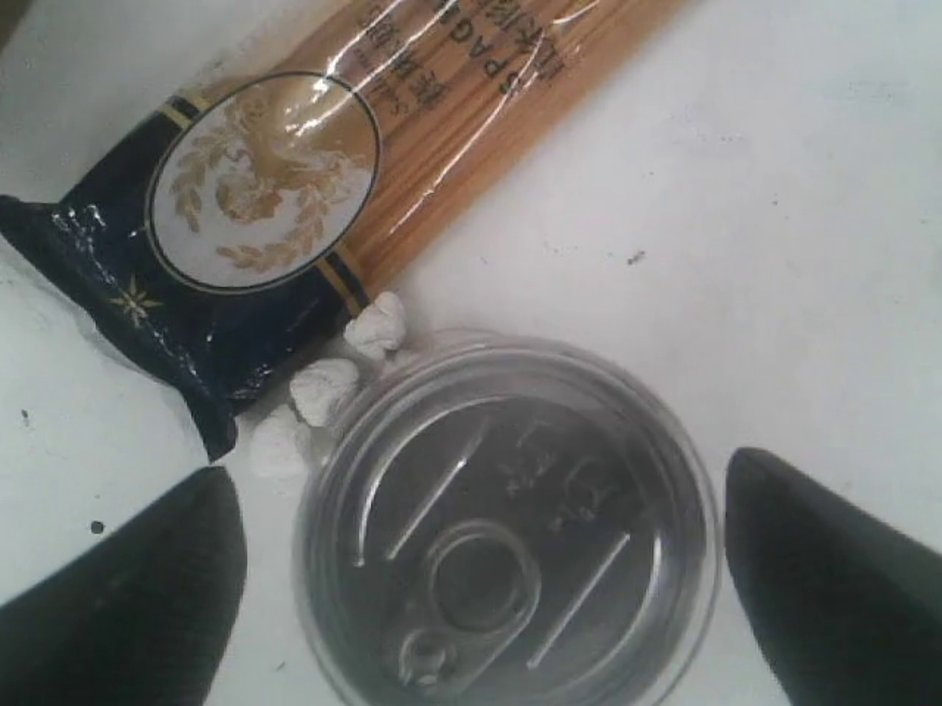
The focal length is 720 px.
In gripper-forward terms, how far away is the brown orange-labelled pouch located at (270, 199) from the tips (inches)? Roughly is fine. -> 5 inches
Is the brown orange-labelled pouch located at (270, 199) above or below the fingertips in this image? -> above
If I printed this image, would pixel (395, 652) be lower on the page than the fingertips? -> yes
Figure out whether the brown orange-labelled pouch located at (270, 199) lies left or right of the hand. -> left
